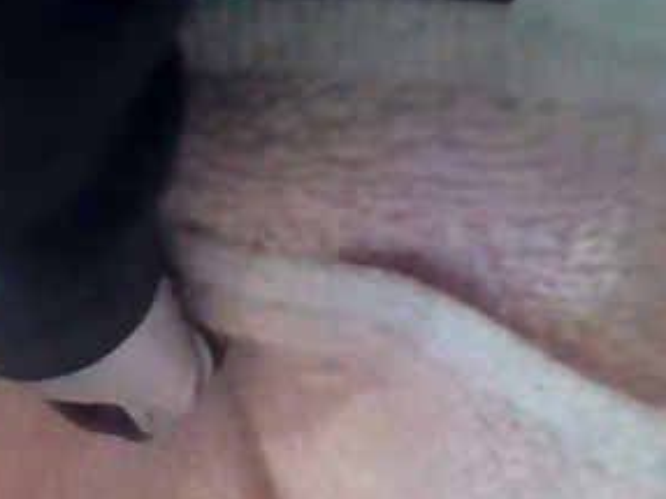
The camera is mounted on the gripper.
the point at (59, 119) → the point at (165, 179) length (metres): 0.030
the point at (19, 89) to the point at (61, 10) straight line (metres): 0.018
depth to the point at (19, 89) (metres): 0.047
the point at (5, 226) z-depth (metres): 0.054
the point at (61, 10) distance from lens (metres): 0.063
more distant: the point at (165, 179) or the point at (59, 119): point at (165, 179)
